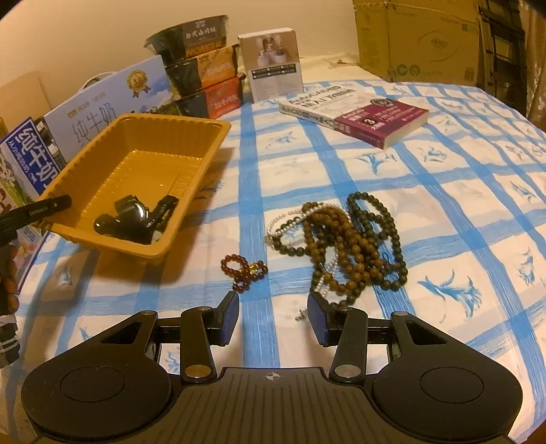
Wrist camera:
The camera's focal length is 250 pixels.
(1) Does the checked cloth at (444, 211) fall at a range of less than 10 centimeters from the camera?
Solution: No
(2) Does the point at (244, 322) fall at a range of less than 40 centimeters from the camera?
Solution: Yes
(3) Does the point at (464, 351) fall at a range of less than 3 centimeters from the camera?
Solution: No
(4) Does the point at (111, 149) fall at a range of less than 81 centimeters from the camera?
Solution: Yes
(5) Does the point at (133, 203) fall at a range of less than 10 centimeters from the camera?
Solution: No
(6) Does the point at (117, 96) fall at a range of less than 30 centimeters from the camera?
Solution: No
